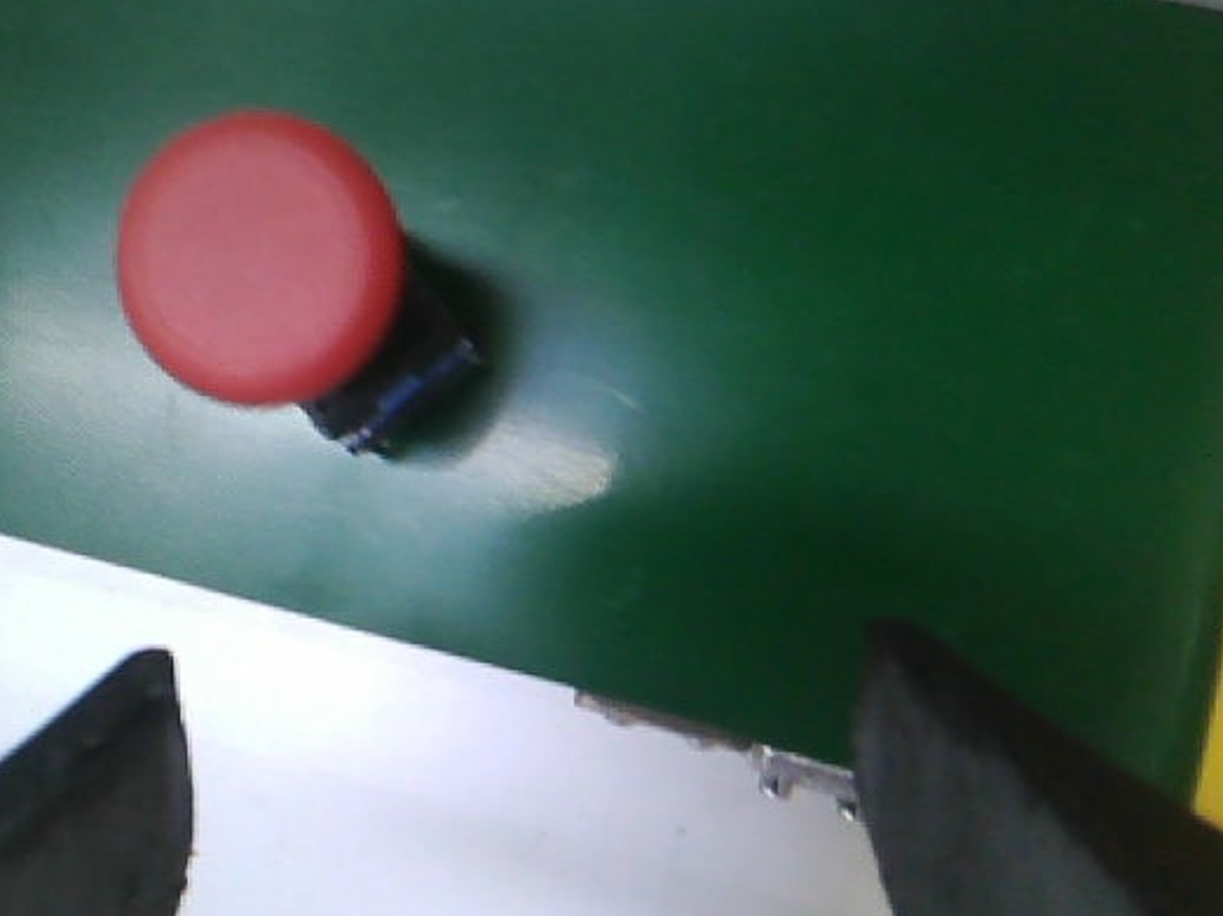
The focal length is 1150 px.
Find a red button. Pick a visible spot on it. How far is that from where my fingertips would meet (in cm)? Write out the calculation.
Where the fingertips would meet: pixel (539, 727), depth: about 11.7 cm
Red button: pixel (261, 244), depth: about 14.7 cm
Forward = object depth - fingertip depth = 14.7 - 11.7 = 3.0 cm
Right of the fingertips: about -3.5 cm
Down from the fingertips: about -5.3 cm
Distance = sqrt(forward^2 + right^2 + down^2) = sqrt(3.0^2 + (-3.5)^2 + (-5.3)^2) = 7.0 cm
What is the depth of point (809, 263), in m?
0.22
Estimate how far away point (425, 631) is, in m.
0.22
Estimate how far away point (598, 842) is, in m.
0.28
